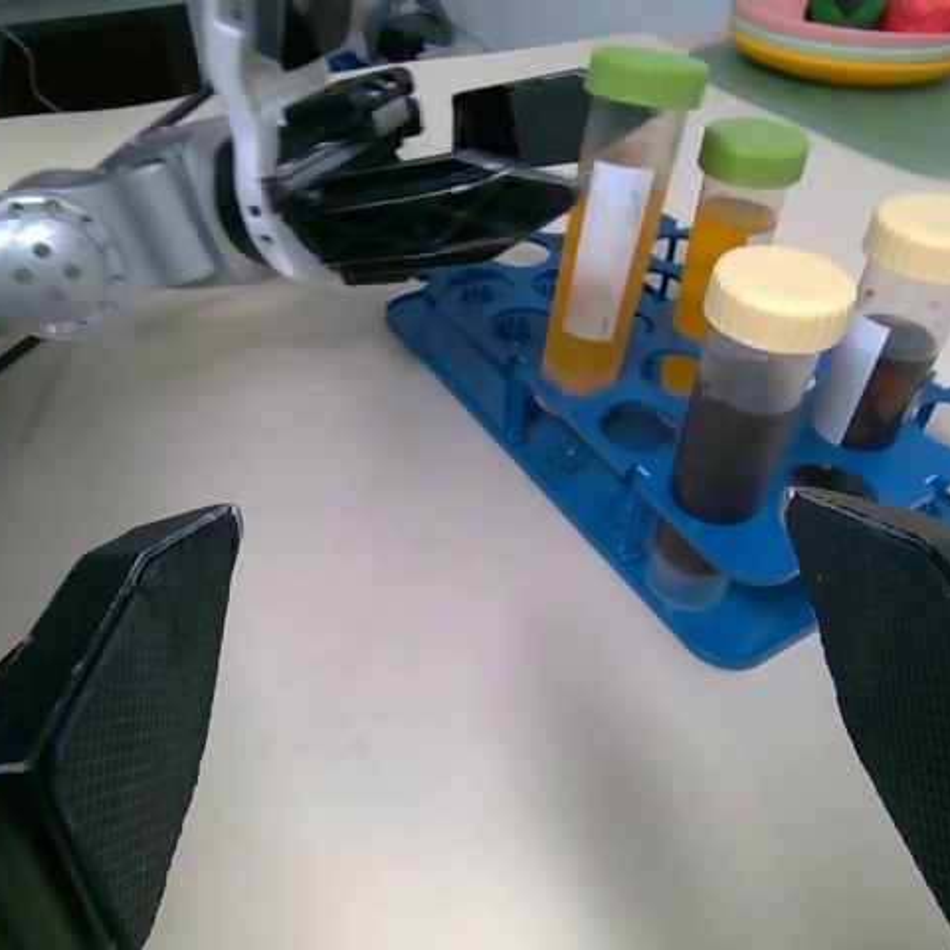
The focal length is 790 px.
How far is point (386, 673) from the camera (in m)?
0.247
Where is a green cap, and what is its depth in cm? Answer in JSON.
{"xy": [646, 78], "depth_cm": 20.9}
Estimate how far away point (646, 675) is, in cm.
24.5
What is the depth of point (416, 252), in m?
0.250
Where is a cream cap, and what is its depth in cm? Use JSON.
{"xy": [774, 297], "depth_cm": 18.5}
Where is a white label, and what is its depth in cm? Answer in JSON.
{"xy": [616, 198], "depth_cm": 22.9}
